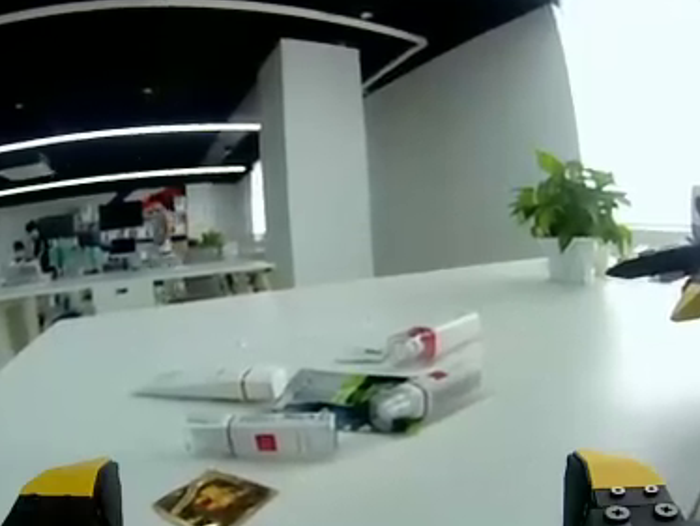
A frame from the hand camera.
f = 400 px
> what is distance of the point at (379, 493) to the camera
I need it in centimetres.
roughly 22.7cm
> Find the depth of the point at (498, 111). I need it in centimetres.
roughly 269.6cm
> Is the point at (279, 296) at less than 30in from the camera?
no
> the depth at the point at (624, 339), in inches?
roughly 18.7in
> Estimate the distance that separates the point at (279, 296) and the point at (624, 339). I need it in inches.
roughly 33.7in
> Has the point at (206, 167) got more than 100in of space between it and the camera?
yes
